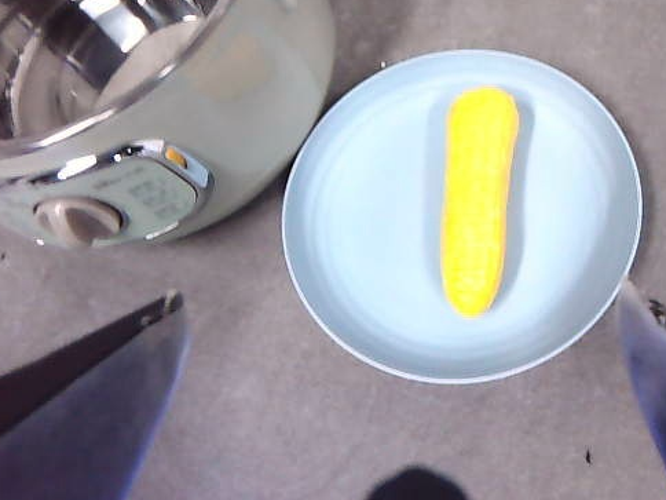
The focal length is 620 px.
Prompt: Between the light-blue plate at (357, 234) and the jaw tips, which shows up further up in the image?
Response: the light-blue plate at (357, 234)

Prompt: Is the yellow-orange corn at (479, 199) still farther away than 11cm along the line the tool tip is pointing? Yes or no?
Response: yes

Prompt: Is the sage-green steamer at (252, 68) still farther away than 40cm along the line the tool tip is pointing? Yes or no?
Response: no

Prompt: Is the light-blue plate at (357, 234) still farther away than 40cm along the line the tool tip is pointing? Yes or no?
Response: no

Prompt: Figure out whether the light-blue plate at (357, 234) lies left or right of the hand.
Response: left

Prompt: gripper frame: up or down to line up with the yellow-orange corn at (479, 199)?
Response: down

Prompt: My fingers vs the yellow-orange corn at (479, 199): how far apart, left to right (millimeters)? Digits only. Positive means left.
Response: -39

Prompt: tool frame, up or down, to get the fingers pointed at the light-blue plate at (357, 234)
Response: down

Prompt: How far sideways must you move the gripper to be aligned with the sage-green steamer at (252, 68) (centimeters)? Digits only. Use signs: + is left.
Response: 7.9

